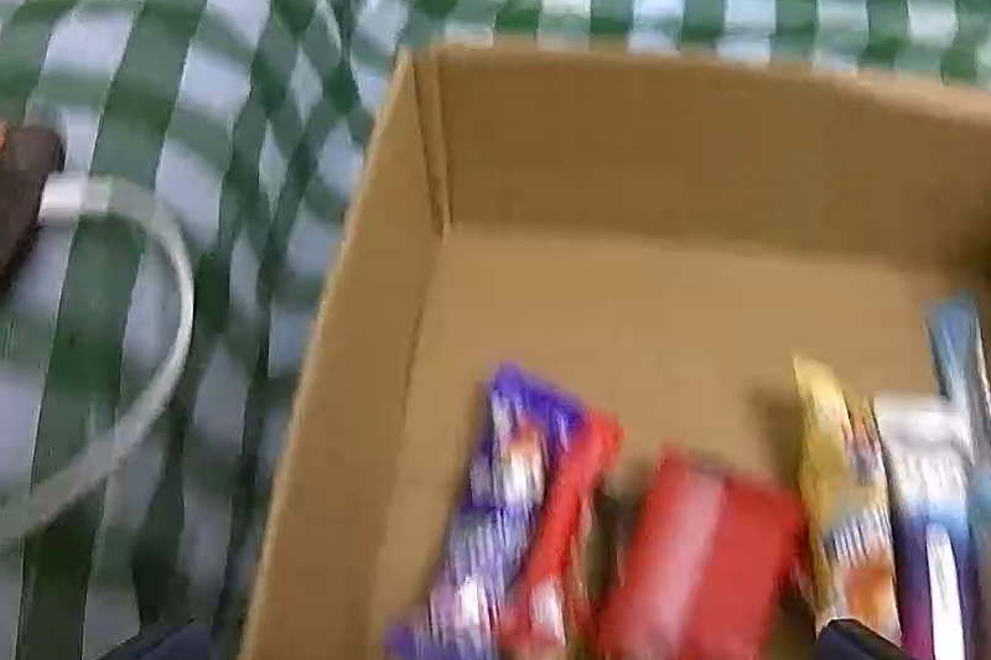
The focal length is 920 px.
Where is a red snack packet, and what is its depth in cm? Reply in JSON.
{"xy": [691, 606], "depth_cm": 28.1}
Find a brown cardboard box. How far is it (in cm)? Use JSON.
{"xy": [643, 232], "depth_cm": 39.8}
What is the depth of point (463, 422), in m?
0.349
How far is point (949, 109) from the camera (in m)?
0.321
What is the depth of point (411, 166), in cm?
34.5
